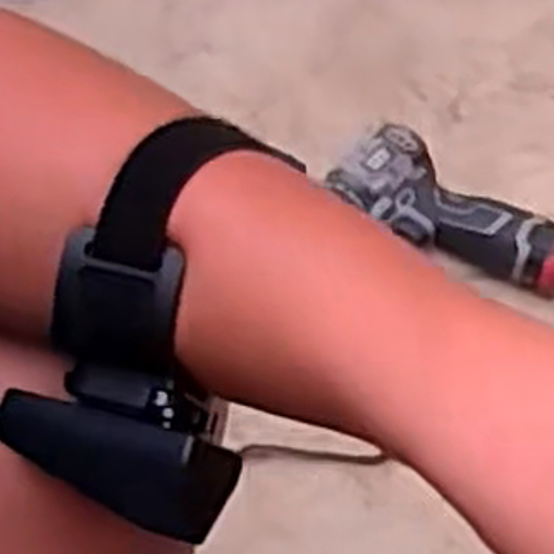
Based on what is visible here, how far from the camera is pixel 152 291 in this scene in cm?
34.7

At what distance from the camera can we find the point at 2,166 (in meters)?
0.374

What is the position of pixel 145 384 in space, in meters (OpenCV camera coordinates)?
(-0.038, 0.031, 0.368)

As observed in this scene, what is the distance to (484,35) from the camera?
127.5 centimetres

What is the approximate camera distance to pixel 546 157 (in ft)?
3.872

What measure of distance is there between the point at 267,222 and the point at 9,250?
9.0cm

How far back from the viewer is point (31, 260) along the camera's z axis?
1.252ft

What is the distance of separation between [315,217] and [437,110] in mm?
879

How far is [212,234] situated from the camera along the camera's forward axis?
1.121 ft

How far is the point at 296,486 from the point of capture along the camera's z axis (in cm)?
94.6

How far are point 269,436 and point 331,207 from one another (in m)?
0.650

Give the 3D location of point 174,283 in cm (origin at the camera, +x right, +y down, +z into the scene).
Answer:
(-2.8, 0.2, 34.6)

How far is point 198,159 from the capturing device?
1.188 feet

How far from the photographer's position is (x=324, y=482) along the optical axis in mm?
951

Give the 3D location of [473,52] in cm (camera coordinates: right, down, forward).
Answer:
(20.1, -22.9, 127.3)
